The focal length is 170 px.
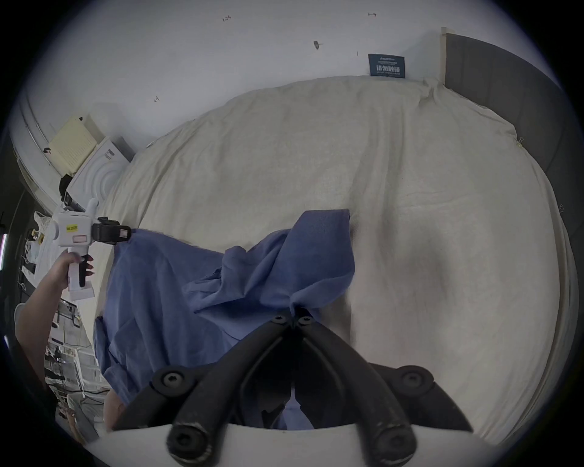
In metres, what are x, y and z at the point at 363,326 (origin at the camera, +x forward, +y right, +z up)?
(0.128, 0.062, -0.080)

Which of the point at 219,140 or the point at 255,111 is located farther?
the point at 255,111

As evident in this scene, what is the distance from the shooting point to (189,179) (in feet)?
1.034

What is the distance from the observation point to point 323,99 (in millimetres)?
365

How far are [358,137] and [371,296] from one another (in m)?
0.240

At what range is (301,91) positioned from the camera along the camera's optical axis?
1.475 ft

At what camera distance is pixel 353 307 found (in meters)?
0.138

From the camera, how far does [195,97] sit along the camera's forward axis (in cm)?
66.9

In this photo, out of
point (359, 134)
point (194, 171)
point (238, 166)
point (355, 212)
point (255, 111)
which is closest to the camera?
point (355, 212)

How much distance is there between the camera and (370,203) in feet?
0.580

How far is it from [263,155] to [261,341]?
0.284m

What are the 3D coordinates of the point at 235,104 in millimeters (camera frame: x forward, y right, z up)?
(559, -231, 533)

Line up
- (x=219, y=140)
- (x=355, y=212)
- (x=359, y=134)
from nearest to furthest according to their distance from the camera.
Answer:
(x=355, y=212), (x=359, y=134), (x=219, y=140)

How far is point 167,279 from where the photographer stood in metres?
0.193

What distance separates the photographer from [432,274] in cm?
12.5

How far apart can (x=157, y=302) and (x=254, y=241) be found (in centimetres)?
17.6

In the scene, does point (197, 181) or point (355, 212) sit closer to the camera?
point (355, 212)

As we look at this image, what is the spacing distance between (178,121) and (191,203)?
1.011m

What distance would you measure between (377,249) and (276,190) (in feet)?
0.485

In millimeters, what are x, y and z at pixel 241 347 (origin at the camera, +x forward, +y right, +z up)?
(63, -22, -50)

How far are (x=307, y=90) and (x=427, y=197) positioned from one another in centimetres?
52.6

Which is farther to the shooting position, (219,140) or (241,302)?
(219,140)

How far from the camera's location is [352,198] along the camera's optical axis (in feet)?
0.616
